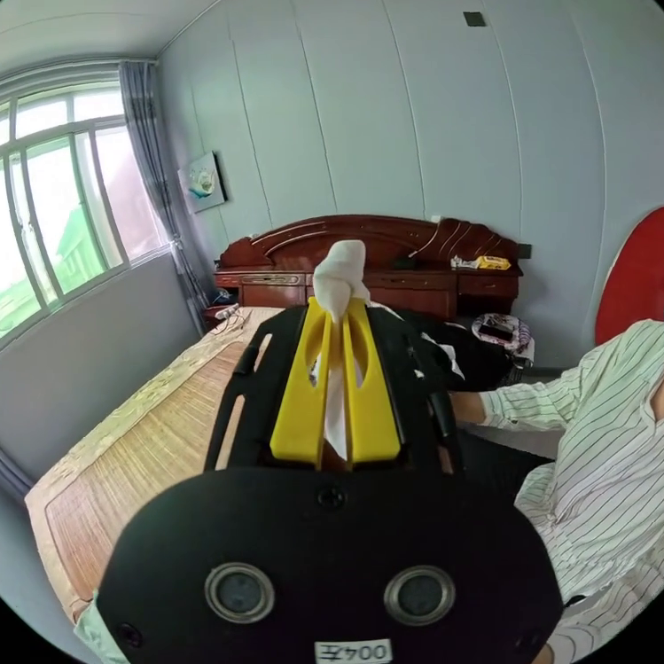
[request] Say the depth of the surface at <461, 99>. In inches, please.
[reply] Roughly 36.2 inches.
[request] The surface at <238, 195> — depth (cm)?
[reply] It's about 190.0 centimetres away.
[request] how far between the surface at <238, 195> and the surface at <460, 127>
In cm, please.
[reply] About 183.7 centimetres.
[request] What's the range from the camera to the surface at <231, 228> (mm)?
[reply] 2128 millimetres or so.
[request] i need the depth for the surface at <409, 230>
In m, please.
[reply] 1.455 metres or so.
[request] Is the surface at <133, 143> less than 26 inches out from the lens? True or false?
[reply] false
